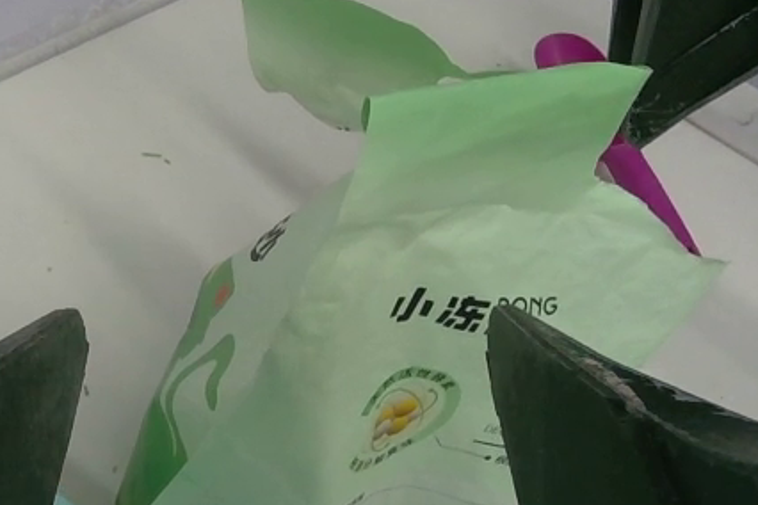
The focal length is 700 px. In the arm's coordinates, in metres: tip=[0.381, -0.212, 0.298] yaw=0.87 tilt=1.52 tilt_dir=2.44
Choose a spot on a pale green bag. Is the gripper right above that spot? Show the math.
Pale green bag: pixel (321, 454)
Spot straight below the gripper: (267, 476)
Error right in the image ≈ 0.017 m
Error up in the image ≈ 0.002 m
Image right, in the arm's axes = (cos(yaw), sin(yaw)) = (cos(0.87), sin(0.87)) = (0.645, 0.764)
Image up, in the arm's axes = (-sin(yaw), cos(yaw)) = (-0.764, 0.645)
Move = error right * image right + error up * image up = 0.017 * (0.645, 0.764) + 0.002 * (-0.764, 0.645) = (0.009, 0.014) m
New position = tip + move = (0.381, -0.212) + (0.009, 0.014) = (0.390, -0.198) m
Length of the move = sqrt(0.009^2 + 0.014^2) = 0.017 m
Lined up (within 0.02 m)? 0.017 < 0.02, so yes
